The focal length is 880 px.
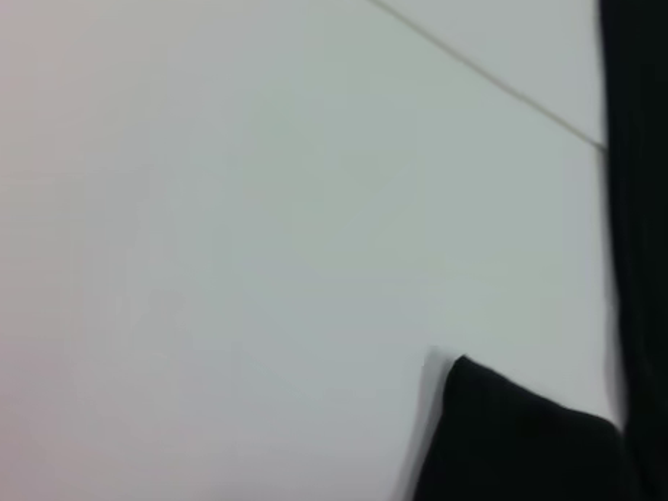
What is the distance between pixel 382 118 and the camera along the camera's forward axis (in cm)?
34.9

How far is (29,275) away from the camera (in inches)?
9.20

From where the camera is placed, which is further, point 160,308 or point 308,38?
point 308,38

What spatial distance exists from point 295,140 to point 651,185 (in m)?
0.198

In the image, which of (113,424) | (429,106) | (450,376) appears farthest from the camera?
(429,106)

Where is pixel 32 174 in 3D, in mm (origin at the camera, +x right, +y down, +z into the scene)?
(-85, -21, 250)

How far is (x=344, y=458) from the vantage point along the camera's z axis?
0.258 m

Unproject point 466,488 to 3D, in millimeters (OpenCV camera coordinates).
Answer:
(41, 73, 276)

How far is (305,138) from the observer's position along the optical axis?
0.319m

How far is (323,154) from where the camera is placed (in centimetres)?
31.9

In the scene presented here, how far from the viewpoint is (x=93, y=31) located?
0.955 ft

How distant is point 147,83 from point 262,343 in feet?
0.317

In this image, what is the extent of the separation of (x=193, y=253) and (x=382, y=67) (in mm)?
141

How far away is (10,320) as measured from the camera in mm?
225

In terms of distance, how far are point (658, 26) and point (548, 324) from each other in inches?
10.39

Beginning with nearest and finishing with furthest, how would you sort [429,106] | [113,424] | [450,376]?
[113,424] → [450,376] → [429,106]

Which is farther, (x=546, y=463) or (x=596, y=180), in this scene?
(x=596, y=180)

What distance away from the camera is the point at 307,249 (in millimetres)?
292

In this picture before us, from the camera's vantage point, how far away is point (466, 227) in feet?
1.118

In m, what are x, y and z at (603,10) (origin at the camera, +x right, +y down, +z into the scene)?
(0.150, -0.134, 0.496)

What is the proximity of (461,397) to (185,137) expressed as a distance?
12.4 centimetres

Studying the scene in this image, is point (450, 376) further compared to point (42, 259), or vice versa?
point (450, 376)

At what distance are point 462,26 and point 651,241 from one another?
131 millimetres
